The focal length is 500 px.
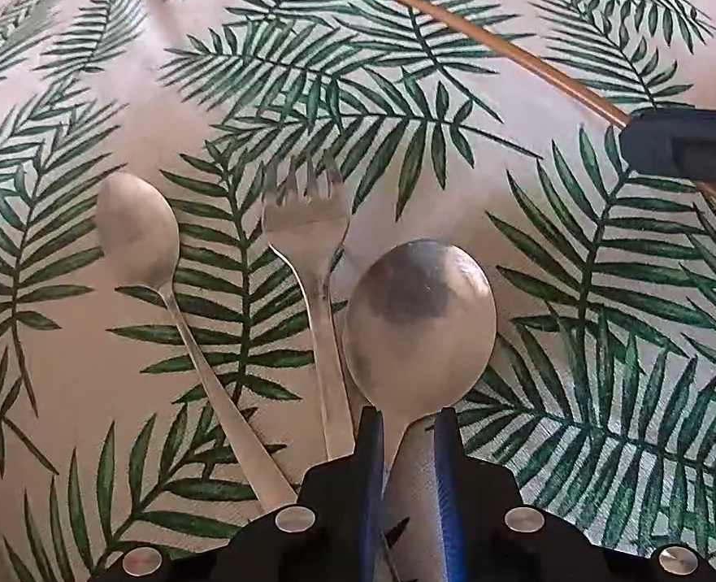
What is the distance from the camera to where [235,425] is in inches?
5.51

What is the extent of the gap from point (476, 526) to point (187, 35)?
0.260m

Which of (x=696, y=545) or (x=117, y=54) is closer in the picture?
(x=696, y=545)

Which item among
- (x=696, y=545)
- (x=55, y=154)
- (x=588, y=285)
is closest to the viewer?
(x=696, y=545)

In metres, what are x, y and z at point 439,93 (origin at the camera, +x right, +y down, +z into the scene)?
(0.032, -0.082, 0.195)

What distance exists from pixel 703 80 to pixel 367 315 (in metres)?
0.218

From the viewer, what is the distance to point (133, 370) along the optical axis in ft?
0.492

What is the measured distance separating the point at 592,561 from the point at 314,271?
11.6cm

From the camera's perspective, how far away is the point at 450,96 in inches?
7.64

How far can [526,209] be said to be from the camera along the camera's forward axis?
0.166 m

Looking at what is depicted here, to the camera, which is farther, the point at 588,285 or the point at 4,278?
the point at 4,278

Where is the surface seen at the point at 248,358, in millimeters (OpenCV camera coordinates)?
(-34, 20, 149)

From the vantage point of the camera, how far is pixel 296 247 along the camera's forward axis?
0.517ft

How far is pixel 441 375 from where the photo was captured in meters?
0.138

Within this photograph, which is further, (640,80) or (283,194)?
(640,80)

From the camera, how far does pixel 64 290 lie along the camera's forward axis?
0.544ft

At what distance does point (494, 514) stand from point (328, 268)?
9.6cm

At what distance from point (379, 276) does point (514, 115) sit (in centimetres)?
9.5

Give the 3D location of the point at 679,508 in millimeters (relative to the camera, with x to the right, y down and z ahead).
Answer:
(94, 65, 116)

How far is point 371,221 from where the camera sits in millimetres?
168

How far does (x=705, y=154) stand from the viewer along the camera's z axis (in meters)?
0.107

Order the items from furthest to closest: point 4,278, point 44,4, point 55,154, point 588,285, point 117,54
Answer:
point 44,4, point 117,54, point 55,154, point 4,278, point 588,285

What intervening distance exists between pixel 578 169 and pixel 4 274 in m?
0.236
